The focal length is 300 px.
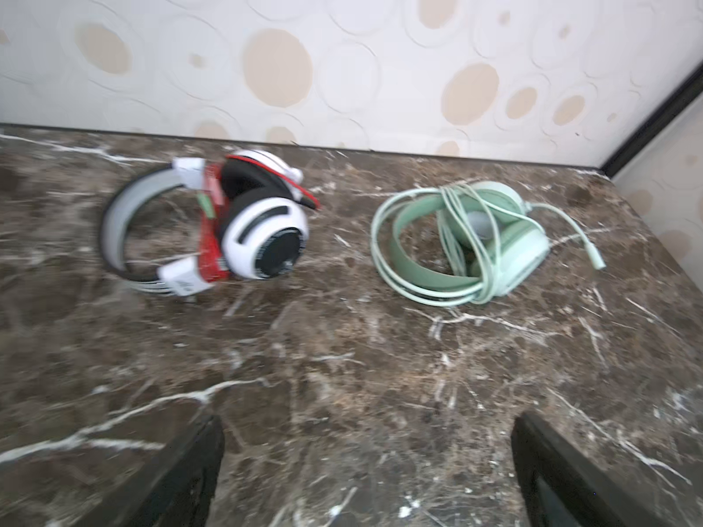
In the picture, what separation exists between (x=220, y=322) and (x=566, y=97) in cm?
69.3

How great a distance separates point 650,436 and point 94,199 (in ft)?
2.43

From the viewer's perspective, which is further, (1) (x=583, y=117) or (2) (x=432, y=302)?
(1) (x=583, y=117)

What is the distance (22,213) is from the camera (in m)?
0.37

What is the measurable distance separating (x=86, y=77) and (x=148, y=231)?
243mm

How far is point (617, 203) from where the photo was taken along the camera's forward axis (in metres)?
0.58

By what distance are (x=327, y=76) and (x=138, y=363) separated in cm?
44.2

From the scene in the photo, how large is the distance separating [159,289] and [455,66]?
0.52 metres

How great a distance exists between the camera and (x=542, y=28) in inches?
17.62

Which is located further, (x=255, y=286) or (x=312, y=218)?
(x=312, y=218)

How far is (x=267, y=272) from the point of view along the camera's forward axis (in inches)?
13.18

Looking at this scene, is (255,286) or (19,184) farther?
(19,184)

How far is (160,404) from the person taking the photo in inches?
11.26

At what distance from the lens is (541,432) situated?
3.03 inches

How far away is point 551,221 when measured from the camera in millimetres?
519

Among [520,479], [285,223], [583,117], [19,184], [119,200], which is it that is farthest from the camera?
[583,117]

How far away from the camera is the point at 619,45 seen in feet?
1.57

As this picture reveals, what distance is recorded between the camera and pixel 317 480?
0.890 feet

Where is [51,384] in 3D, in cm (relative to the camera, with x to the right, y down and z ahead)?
(-27.2, 10.3, 28.3)

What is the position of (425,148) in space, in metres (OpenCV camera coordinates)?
(0.152, -0.219, 0.594)

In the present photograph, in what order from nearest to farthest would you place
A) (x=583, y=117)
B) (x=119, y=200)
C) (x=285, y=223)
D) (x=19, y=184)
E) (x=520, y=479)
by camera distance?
(x=520, y=479) → (x=285, y=223) → (x=119, y=200) → (x=19, y=184) → (x=583, y=117)

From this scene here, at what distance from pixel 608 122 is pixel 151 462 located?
0.85 metres

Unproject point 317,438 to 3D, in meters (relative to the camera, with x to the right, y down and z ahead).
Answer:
(-0.032, 0.159, 0.289)
